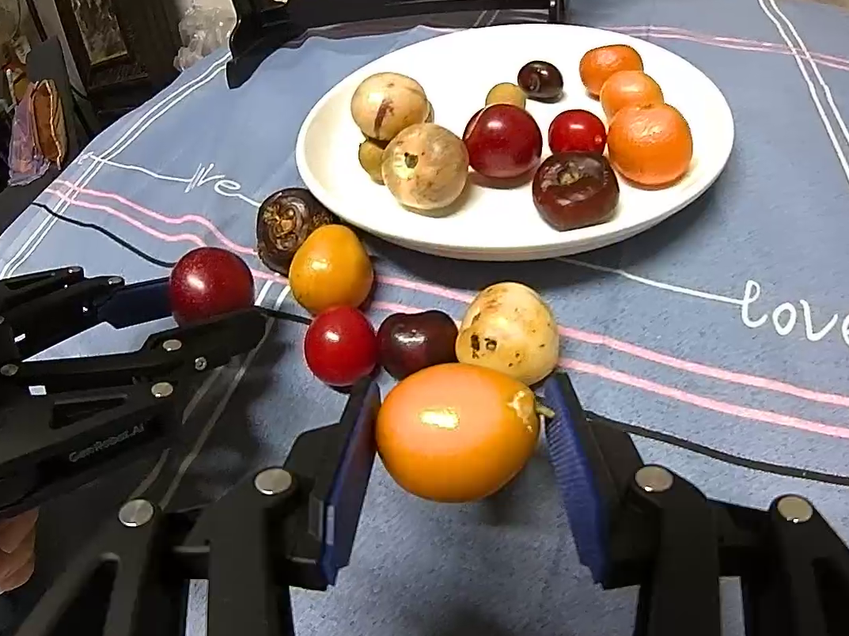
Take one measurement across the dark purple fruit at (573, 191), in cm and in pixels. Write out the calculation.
Actual span ≈ 4.0 cm
Endpoints: (532, 191), (619, 191)
Span in pixels = 619 - 532 = 87 px
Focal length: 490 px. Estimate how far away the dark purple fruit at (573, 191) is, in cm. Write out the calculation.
Depth = focal length · actual span / span in pixels = 490 · 4.0 / 87 = 22.5 cm
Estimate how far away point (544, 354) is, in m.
0.168
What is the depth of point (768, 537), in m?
0.060
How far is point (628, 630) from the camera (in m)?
0.111
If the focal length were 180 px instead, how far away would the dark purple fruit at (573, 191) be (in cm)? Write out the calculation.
Depth = focal length · actual span / span in pixels = 180 · 4.0 / 87 = 8.3 cm
